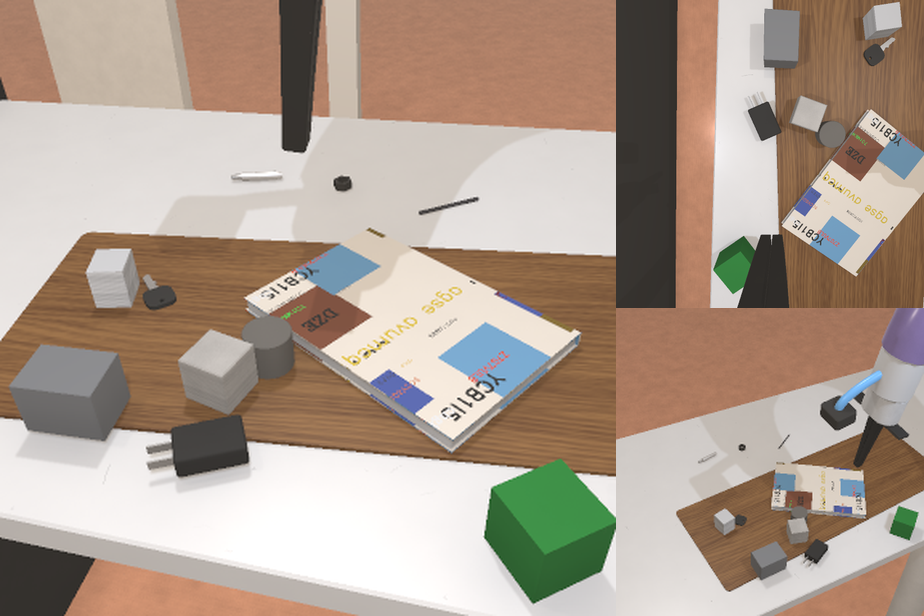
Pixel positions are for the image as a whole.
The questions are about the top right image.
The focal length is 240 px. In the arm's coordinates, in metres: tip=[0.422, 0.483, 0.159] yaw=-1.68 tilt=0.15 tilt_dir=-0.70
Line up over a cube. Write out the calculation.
Cube: at (735, 264)
Spot straight below the gripper: (770, 169)
Error right in the picture ~ -0.048 m
Error up in the picture ~ -0.118 m
Picture right, in the arm's axes = (cos(yaw), sin(yaw)) = (cos(-1.68), sin(-1.68)) = (-0.109, -0.994)
Picture up, in the arm's axes = (-sin(yaw), cos(yaw)) = (0.994, -0.109)
Move = error right * picture right + error up * picture up = -0.048 * (-0.109, -0.994) + (-0.118) * (0.994, -0.109) = (-0.112, 0.061) m
Goal = tip + move = (0.422, 0.483) + (-0.112, 0.061) = (0.310, 0.544) m
Length of the move = sqrt((-0.112)**2 + 0.061**2) = 0.128 m
Already lined up (within 0.02 m)? 0.128 >= 0.02, so no
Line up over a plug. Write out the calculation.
Plug: at (764, 120)
Spot straight below the gripper: (770, 169)
Error right in the picture ~ -0.006 m
Error up in the picture ~ 0.069 m
Picture right, in the arm's axes = (cos(yaw), sin(yaw)) = (cos(-1.68), sin(-1.68)) = (-0.109, -0.994)
Picture up, in the arm's axes = (-sin(yaw), cos(yaw)) = (0.994, -0.109)
Move = error right * picture right + error up * picture up = -0.006 * (-0.109, -0.994) + 0.069 * (0.994, -0.109) = (0.069, -0.002) m
Goal = tip + move = (0.422, 0.483) + (0.069, -0.002) = (0.491, 0.481) m
Length of the move = sqrt(0.069**2 + (-0.002)**2) = 0.069 m
Already lined up (within 0.02 m)? 0.069 >= 0.02, so no
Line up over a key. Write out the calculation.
Key: at (876, 52)
Spot straight below the gripper: (770, 169)
Error right in the picture ~ 0.150 m
Error up in the picture ~ 0.158 m
Picture right, in the arm's axes = (cos(yaw), sin(yaw)) = (cos(-1.68), sin(-1.68)) = (-0.109, -0.994)
Picture up, in the arm's axes = (-sin(yaw), cos(yaw)) = (0.994, -0.109)
Move = error right * picture right + error up * picture up = 0.150 * (-0.109, -0.994) + 0.158 * (0.994, -0.109) = (0.141, -0.166) m
Goal = tip + move = (0.422, 0.483) + (0.141, -0.166) = (0.563, 0.317) m
Length of the move = sqrt(0.141**2 + (-0.166)**2) = 0.218 m
Already lined up (within 0.02 m)? 0.218 >= 0.02, so no
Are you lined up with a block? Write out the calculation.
Block: at (808, 113)
Spot straight below the gripper: (770, 169)
Error right in the picture ~ 0.049 m
Error up in the picture ~ 0.076 m
Picture right, in the arm's axes = (cos(yaw), sin(yaw)) = (cos(-1.68), sin(-1.68)) = (-0.109, -0.994)
Picture up, in the arm's axes = (-sin(yaw), cos(yaw)) = (0.994, -0.109)
Move = error right * picture right + error up * picture up = 0.049 * (-0.109, -0.994) + 0.076 * (0.994, -0.109) = (0.070, -0.057) m
Goal = tip + move = (0.422, 0.483) + (0.070, -0.057) = (0.492, 0.426) m
Length of the move = sqrt(0.070**2 + (-0.057)**2) = 0.090 m
Lined up (within 0.02 m)? 0.090 >= 0.02, so no
